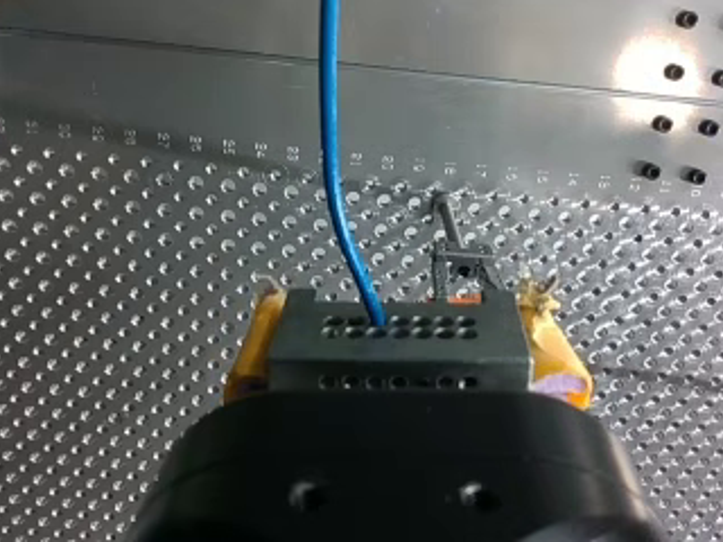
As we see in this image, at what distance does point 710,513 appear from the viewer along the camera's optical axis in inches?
20.68

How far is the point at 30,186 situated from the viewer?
444 millimetres

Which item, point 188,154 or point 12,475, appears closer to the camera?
point 188,154

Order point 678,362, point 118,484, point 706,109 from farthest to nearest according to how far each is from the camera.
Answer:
1. point 118,484
2. point 678,362
3. point 706,109

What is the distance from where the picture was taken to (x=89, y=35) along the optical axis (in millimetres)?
408

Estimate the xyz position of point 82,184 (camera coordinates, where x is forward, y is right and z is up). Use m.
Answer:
(0.443, -0.177, 0.055)

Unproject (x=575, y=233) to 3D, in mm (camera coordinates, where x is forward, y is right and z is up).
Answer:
(443, 142, 25)

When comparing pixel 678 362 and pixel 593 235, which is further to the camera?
pixel 678 362

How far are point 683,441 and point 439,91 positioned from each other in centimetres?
32.1

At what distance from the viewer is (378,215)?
17.43 inches

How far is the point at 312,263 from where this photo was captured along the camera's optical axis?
17.99 inches

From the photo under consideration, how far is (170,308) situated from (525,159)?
0.847ft

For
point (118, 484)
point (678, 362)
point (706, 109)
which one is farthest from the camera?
point (118, 484)

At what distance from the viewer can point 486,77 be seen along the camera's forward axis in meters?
0.41

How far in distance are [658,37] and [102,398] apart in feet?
1.46

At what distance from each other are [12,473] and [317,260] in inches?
11.62

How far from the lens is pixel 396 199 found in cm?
43.8

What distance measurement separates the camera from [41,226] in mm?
454

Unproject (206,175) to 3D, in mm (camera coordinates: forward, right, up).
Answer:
(437, -98, 61)

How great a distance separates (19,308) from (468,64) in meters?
0.34

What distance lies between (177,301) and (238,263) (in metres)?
0.05

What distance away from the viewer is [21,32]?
40.9 cm
